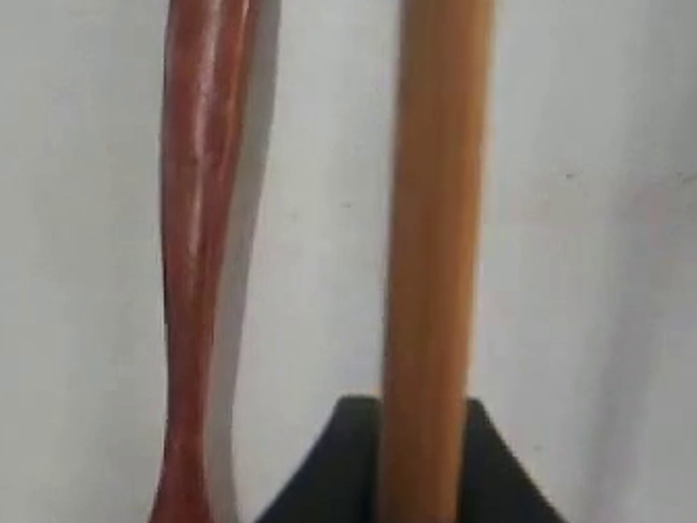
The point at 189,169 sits 17.8 centimeters from the camera.
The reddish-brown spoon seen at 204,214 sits 18.1 centimeters from the camera.
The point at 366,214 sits 18.3 centimeters from the camera.
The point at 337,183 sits 18.3 centimeters from the camera.
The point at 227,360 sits 19.9 centimeters from the camera.
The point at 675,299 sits 17.2 centimeters from the camera.
